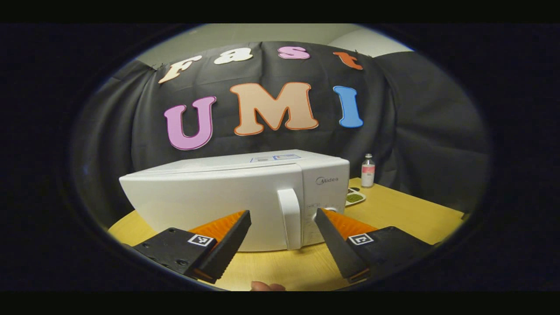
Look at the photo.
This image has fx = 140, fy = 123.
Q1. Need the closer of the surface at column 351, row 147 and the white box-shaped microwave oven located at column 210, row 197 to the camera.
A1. The white box-shaped microwave oven located at column 210, row 197.

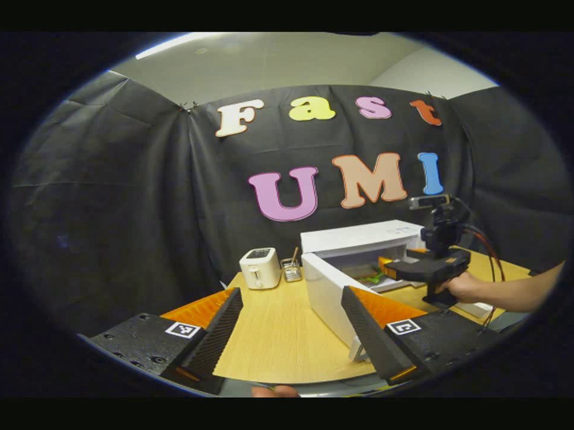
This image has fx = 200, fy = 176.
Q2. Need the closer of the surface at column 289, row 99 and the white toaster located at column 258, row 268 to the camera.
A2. The white toaster located at column 258, row 268.

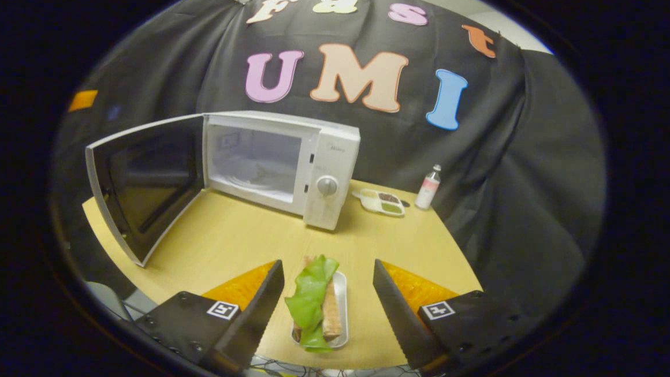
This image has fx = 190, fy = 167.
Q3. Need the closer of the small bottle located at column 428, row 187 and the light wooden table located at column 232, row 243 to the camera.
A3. The light wooden table.

